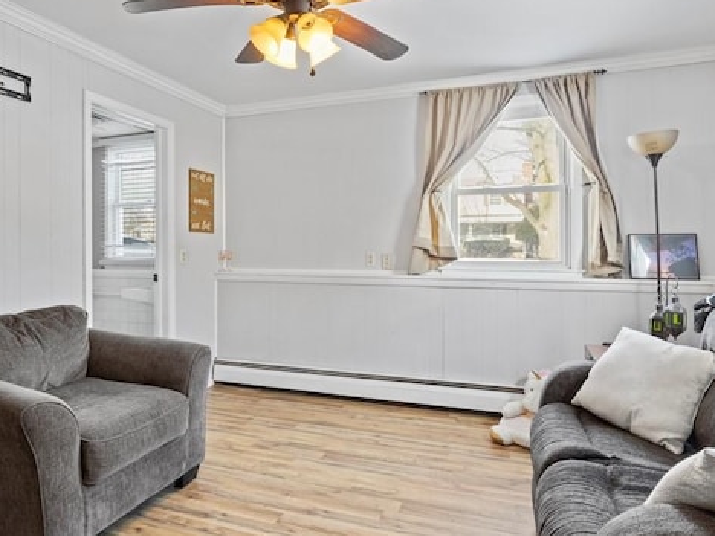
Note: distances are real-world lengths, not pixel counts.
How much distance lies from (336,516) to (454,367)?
1.91m

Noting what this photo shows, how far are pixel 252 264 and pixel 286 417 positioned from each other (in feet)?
4.92

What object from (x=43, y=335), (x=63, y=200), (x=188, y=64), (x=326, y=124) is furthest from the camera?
(x=326, y=124)

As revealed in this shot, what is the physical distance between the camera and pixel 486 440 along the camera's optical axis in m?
3.31

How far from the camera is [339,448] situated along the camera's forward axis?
3.09m

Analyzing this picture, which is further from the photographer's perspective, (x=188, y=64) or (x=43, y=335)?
(x=188, y=64)

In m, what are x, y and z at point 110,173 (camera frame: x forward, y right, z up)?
(4.82, -2.39, 0.92)

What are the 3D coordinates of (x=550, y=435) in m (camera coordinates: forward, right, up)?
(1.92, 0.70, -0.61)

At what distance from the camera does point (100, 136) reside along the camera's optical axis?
4821mm

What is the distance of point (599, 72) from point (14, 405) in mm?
3889

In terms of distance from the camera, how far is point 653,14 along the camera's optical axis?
9.82ft

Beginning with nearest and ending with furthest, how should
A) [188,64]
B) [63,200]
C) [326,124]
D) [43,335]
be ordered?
[43,335], [63,200], [188,64], [326,124]

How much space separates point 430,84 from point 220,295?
2488mm

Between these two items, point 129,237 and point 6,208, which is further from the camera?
point 129,237

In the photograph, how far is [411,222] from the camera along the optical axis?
162 inches

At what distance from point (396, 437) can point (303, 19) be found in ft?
8.12

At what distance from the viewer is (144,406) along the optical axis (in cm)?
215

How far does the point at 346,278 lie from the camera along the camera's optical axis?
4.23 m

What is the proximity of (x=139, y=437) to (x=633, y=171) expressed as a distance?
346 cm

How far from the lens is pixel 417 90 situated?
406 cm

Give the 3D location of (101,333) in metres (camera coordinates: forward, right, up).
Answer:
(2.74, -1.42, -0.36)

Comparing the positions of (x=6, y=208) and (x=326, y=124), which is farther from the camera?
(x=326, y=124)

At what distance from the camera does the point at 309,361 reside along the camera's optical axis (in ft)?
14.2
